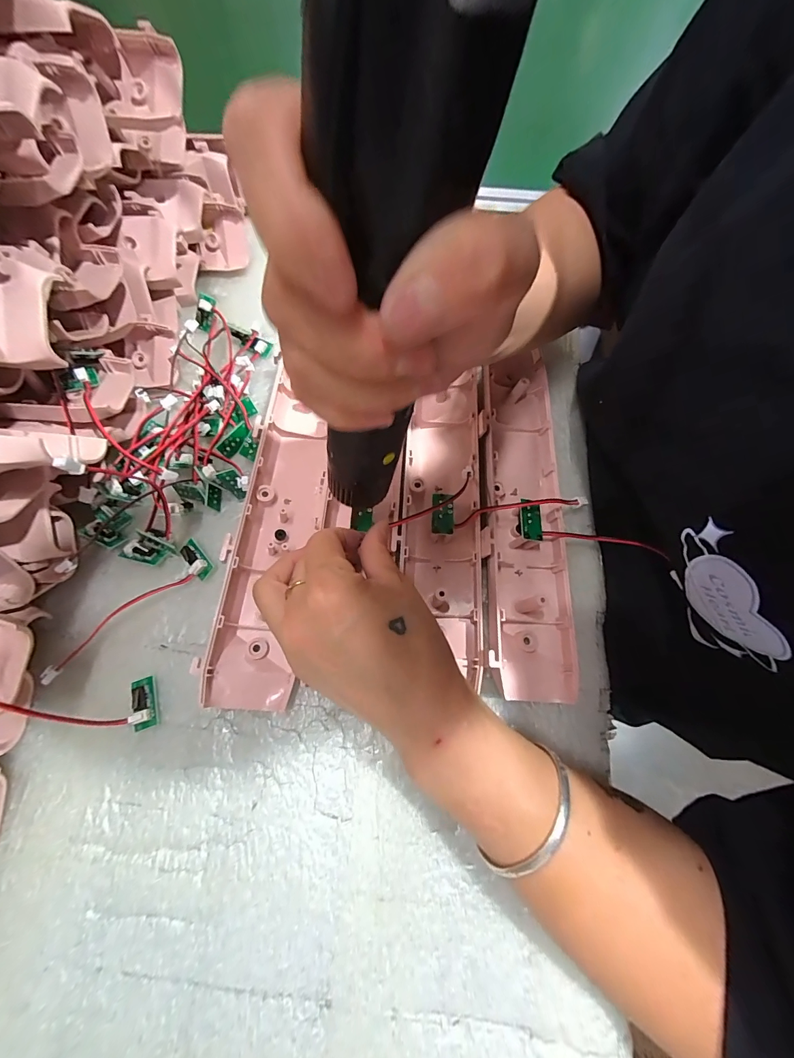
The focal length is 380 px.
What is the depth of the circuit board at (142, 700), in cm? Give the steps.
Endpoints: (142, 678), (145, 729)
Actual size ≈ 3.1 cm
Apparent size = sqrt((145 - 142)^2 + (729 - 678)^2) = 51 px
Depth = focal length * actual size / apparent size = 380 * 3.1 / 51 = 23.1 cm
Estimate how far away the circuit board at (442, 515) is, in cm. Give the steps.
Endpoints: (441, 491), (440, 534)
Actual size ≈ 2.9 cm
Apparent size = sqrt((441 - 440)^2 + (534 - 491)^2) = 43 px
Depth = focal length * actual size / apparent size = 380 * 2.9 / 43 = 25.6 cm
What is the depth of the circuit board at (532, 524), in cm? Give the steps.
Endpoints: (531, 503), (536, 541)
Actual size ≈ 2.5 cm
Apparent size = sqrt((536 - 531)^2 + (541 - 503)^2) = 38 px
Depth = focal length * actual size / apparent size = 380 * 2.5 / 38 = 25.0 cm
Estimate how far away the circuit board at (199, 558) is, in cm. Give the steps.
Endpoints: (184, 544), (208, 576)
Actual size ≈ 2.8 cm
Apparent size = sqrt((208 - 184)^2 + (576 - 544)^2) = 40 px
Depth = focal length * actual size / apparent size = 380 * 2.8 / 40 = 26.6 cm
